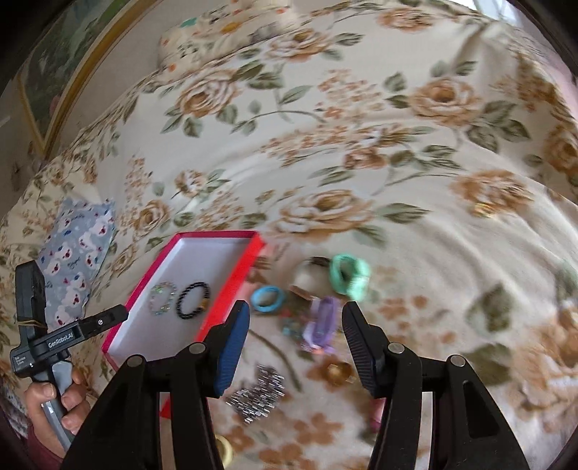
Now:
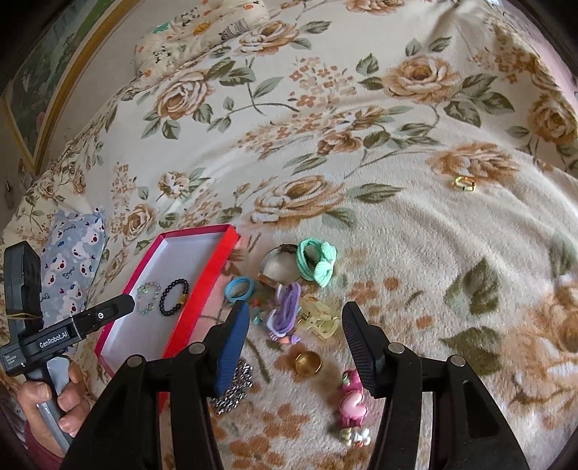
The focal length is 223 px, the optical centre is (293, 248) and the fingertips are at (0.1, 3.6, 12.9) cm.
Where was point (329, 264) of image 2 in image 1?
[362, 280]
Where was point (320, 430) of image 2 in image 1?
[352, 436]
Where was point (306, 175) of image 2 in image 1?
[333, 189]
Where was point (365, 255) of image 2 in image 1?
[395, 273]
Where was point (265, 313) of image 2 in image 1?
[298, 324]
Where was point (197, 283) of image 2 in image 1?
[218, 288]
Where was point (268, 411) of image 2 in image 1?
[300, 420]
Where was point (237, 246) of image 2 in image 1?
[262, 254]
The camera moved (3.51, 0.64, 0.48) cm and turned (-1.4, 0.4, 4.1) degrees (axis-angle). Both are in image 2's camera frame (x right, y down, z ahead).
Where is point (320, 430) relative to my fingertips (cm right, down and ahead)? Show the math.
In image 1: (352, 436)
Lens distortion: too large to triangulate
Depth ≈ 11.9 cm
Right of the camera ≈ 1.9 cm
Down from the camera ≈ 13.0 cm
Offset = (right, down, depth) - fingertips = (1.9, 13.0, 11.9) - (0.1, 3.6, 12.9) = (1.8, 9.4, -1.0) cm
Is that point where the fingertips would close? no
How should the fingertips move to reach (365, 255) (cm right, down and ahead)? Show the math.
In image 1: (395, 273)
Lens distortion: too large to triangulate
Depth ≈ 20.8 cm
Right of the camera ≈ 7.0 cm
Down from the camera ≈ 0.7 cm
Offset = (right, down, depth) - fingertips = (7.0, 0.7, 20.8) - (0.1, 3.6, 12.9) = (6.9, -2.9, 7.9) cm
Is that point where the fingertips would close? no
